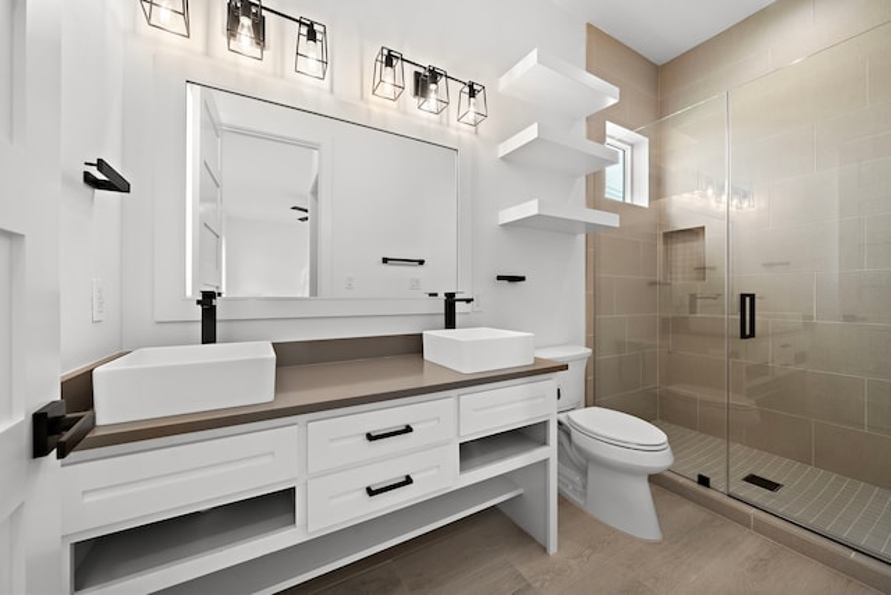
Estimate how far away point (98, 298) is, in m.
1.074
